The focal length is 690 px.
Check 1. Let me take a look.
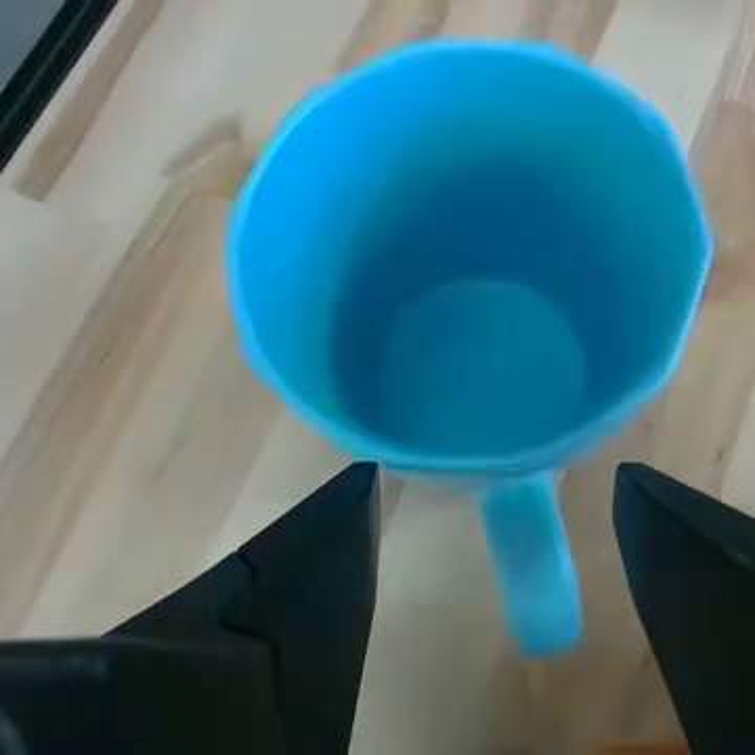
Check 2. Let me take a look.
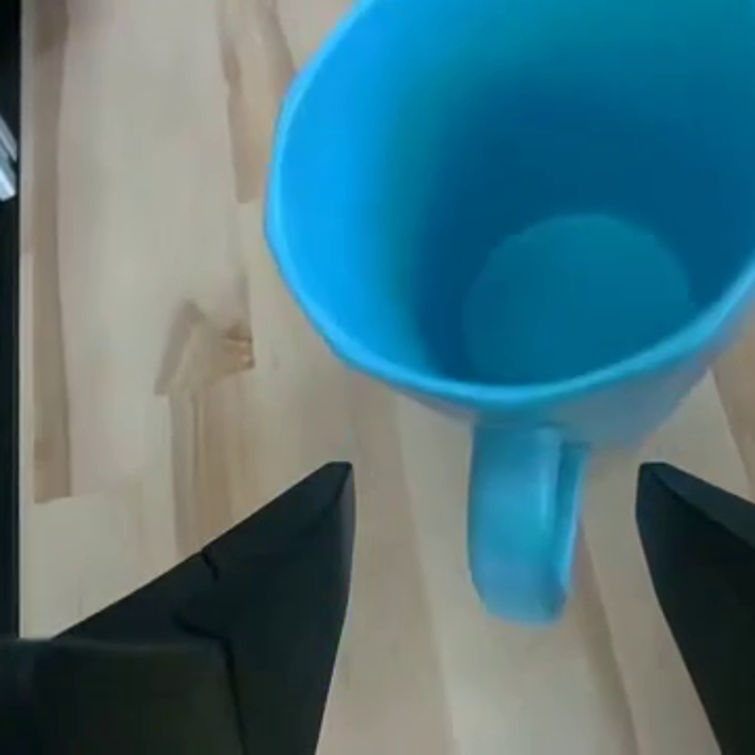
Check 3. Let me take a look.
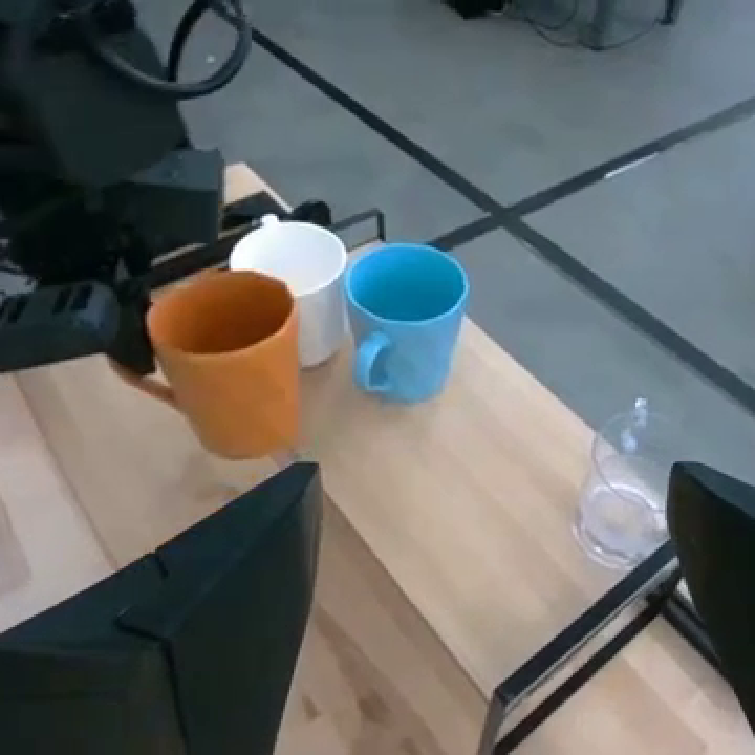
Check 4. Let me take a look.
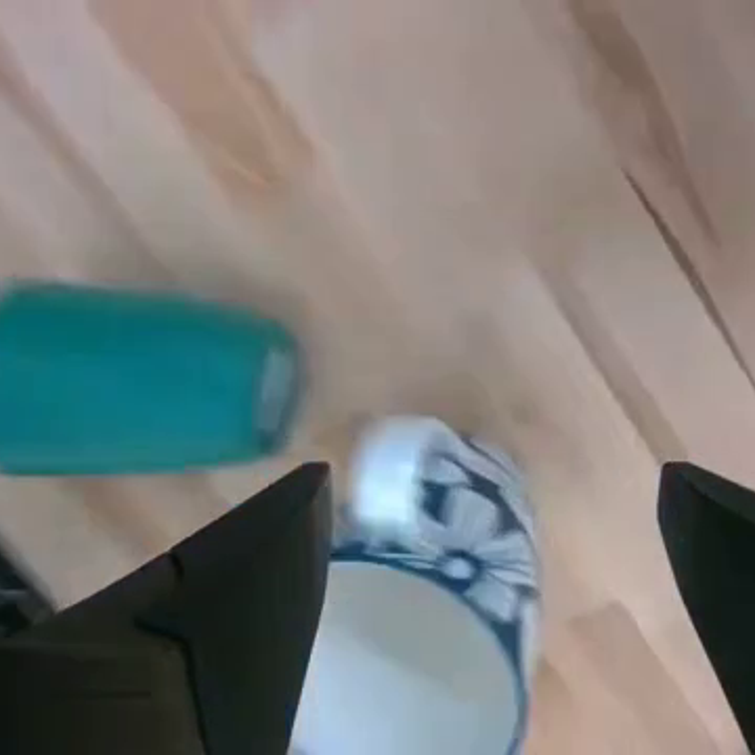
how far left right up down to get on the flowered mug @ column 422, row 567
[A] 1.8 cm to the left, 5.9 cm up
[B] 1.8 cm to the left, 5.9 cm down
B
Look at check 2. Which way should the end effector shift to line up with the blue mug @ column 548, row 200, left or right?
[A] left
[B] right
B
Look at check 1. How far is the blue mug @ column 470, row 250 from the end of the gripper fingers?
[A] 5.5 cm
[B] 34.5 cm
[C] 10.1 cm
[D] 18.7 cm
C
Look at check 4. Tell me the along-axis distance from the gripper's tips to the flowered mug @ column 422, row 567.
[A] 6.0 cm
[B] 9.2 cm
A
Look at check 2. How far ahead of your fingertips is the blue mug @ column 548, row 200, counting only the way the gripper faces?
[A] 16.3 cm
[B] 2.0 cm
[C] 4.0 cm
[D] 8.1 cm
D
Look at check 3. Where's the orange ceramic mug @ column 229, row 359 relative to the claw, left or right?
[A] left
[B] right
A
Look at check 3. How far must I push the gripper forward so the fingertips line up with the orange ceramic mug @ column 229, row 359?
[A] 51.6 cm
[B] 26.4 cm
B
